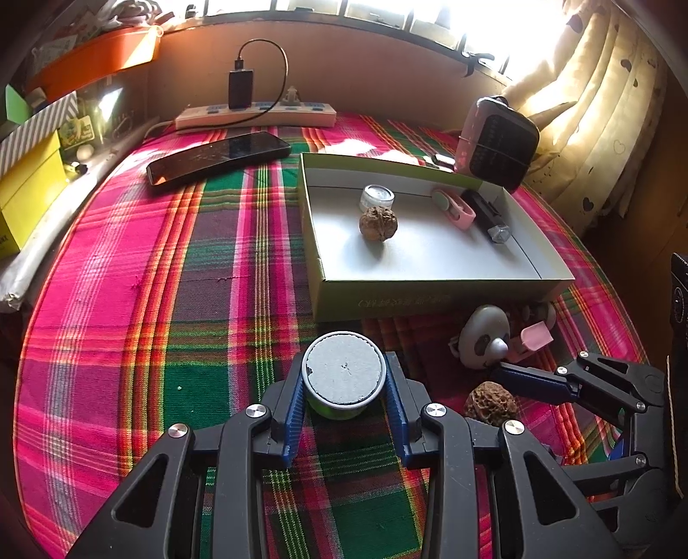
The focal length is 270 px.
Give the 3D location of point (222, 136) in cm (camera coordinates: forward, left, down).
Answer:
(29.6, 16.9, -21.7)

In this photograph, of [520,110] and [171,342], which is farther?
[520,110]

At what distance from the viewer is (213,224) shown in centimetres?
18.3

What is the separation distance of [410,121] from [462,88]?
0.165 m

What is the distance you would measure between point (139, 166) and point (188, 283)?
8.83 inches

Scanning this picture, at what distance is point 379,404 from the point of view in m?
0.127

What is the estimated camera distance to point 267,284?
0.521 ft

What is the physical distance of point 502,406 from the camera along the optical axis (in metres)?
0.106

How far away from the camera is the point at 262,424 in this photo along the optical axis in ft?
0.242

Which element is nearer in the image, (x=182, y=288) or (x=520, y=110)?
(x=182, y=288)

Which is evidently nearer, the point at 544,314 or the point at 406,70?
the point at 544,314

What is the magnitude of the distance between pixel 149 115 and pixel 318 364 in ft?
2.048

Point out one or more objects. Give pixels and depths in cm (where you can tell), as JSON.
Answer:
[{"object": "plaid-covered counter", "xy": [129, 301], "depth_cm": 12.9}, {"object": "walnut", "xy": [377, 222], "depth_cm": 18.2}, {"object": "small round tin", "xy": [343, 377], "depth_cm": 10.0}, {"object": "small clear jar", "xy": [377, 197]}, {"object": "pink clip", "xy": [454, 207], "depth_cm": 23.7}]

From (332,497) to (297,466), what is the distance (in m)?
0.022

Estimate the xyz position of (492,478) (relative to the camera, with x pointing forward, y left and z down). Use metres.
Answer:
(0.057, -0.046, 0.058)

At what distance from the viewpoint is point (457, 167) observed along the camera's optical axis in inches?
12.63

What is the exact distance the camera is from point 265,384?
12.2 centimetres

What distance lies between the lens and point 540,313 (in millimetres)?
171
